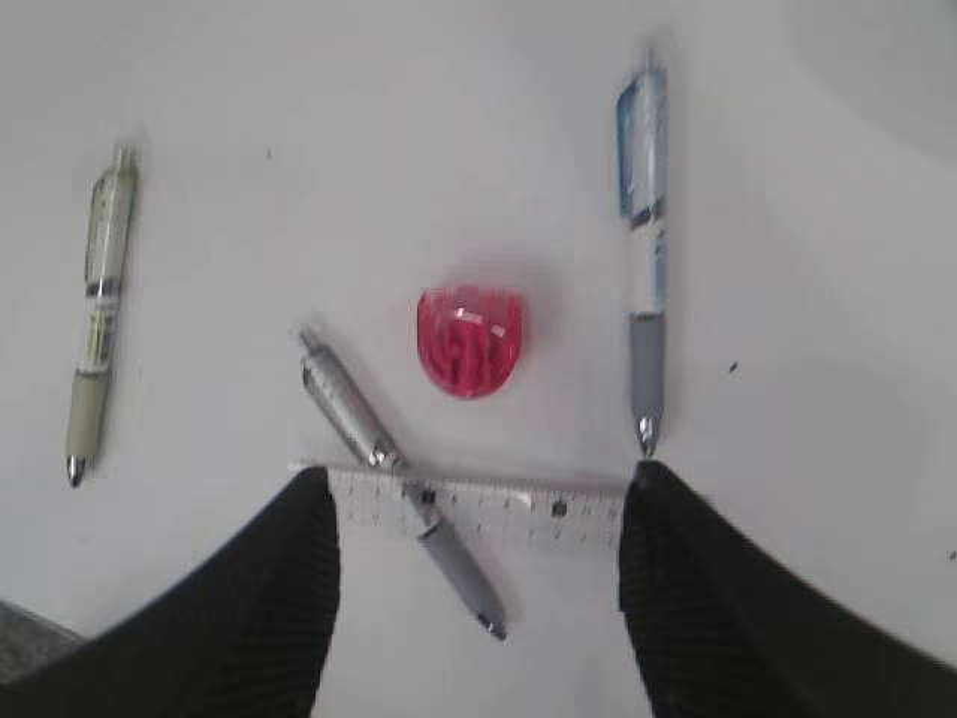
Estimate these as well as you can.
> To pick up the pink pencil sharpener near (471, 341), how wide is it across?
about 3.7 centimeters
> Checking: how far is the grey pen near (392, 471) from my camera right now?
about 28.4 centimeters
> At what distance from the camera does the blue-grey pen near (643, 275) appear?
about 25.2 centimeters
